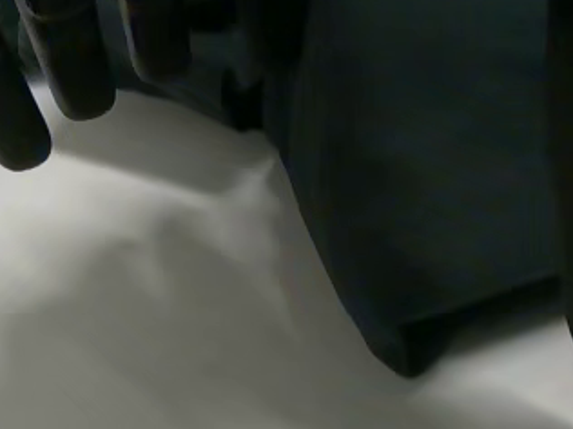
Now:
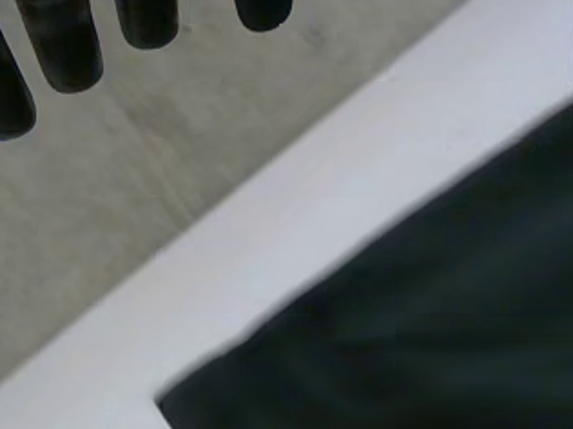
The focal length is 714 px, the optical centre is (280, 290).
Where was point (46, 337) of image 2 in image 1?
out of view
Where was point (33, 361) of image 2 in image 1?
out of view
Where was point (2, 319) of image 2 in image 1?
out of view
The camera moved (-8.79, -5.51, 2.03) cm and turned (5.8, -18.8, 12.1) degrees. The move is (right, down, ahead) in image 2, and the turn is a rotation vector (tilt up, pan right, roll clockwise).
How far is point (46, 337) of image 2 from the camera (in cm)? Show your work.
Match in image 1: out of view, so can't triangulate
Estimated depth ≈ 63.1 cm
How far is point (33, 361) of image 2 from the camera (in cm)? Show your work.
Match in image 1: out of view, so can't triangulate
Estimated depth ≈ 62.1 cm
